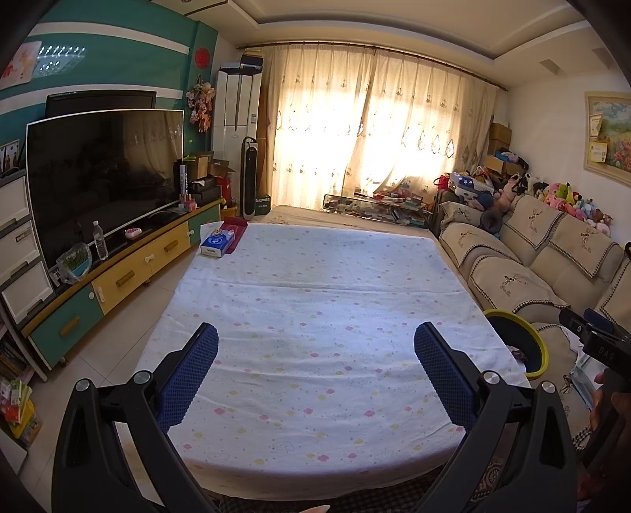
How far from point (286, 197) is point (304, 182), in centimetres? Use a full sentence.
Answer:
The actual distance between point (304, 182) and point (286, 197) is close to 31.3 centimetres.
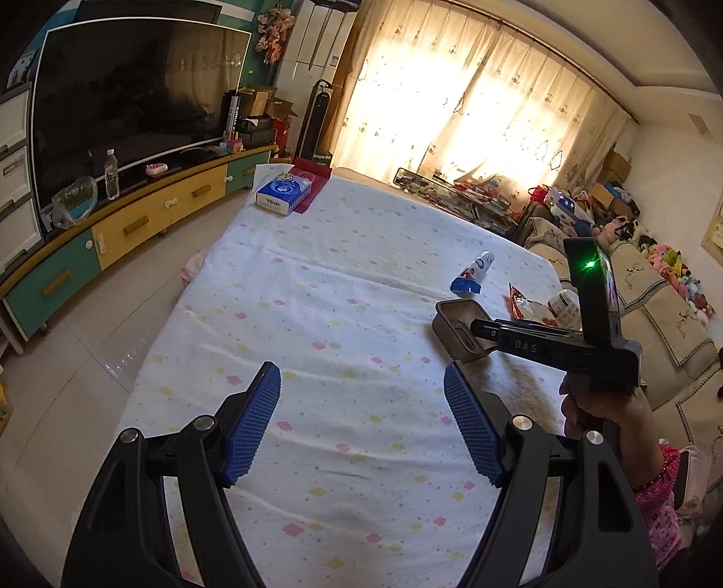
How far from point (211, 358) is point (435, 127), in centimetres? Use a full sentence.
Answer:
The actual distance between point (435, 127) and point (211, 358) is close to 286.1 centimetres.
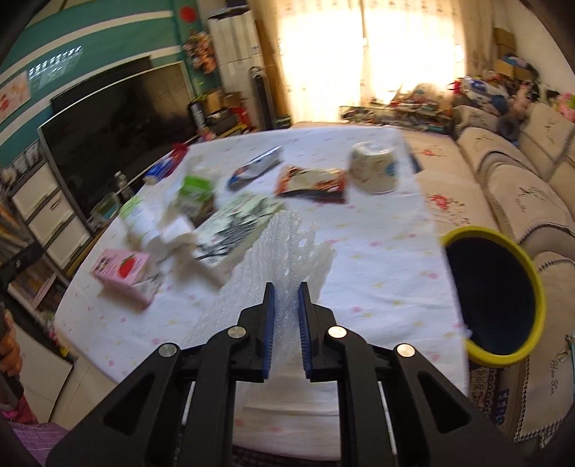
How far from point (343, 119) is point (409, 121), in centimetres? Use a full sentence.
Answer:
The actual distance between point (409, 121) and point (343, 119) is close to 77.2 centimetres.
